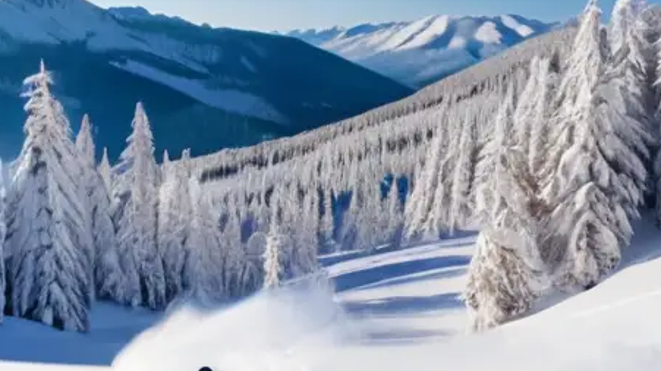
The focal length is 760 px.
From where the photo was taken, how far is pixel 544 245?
27.4 m

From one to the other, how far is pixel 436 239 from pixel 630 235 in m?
50.6

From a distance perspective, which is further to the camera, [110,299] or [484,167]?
[484,167]

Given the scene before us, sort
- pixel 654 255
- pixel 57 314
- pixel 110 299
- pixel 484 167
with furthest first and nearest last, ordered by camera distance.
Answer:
pixel 484 167
pixel 110 299
pixel 57 314
pixel 654 255

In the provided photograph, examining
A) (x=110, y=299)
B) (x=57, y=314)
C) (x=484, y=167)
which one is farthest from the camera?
(x=484, y=167)

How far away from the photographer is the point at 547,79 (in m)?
38.5

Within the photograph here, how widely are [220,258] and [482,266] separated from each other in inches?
1298

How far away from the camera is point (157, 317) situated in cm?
4672

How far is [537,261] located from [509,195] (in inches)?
97.9

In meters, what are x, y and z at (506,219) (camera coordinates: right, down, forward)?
(6.15, 1.20, 26.64)

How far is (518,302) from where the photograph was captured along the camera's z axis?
2679 centimetres

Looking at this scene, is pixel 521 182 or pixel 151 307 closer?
pixel 521 182

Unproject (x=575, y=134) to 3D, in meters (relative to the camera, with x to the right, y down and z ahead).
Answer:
(8.47, -1.76, 26.53)

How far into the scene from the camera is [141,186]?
5051 cm

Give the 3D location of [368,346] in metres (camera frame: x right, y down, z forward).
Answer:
(0.62, 2.64, 12.28)

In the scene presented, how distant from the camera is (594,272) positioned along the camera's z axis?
2591 cm

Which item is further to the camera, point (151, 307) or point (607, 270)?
point (151, 307)

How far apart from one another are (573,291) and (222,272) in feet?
117

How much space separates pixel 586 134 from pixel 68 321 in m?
25.2

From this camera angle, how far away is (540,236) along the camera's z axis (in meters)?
27.4

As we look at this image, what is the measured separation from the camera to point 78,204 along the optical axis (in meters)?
39.1

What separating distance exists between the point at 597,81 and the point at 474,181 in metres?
48.2

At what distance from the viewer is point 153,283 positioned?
4914 centimetres
